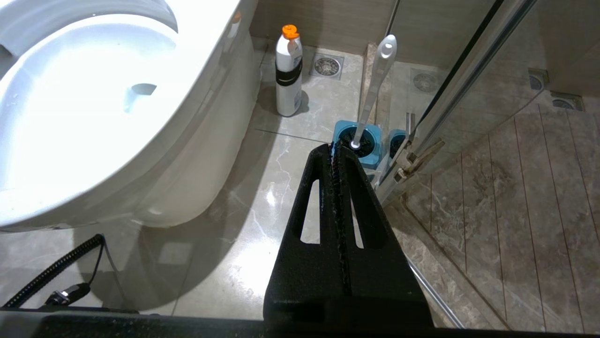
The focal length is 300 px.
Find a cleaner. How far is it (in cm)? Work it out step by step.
Position in the image: (288, 70)
Endpoints: (275, 70), (301, 70)
Size in pixels = 301 − 275 = 26 px
Actual size ≈ 6.2 cm
Distance = focal length × actual size / size in pixels = 300 × 6.2 / 26 = 71.5 cm
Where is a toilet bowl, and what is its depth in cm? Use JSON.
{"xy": [94, 108], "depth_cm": 55.9}
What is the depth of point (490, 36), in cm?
27.1
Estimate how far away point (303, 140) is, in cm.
82.3
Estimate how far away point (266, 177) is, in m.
0.769
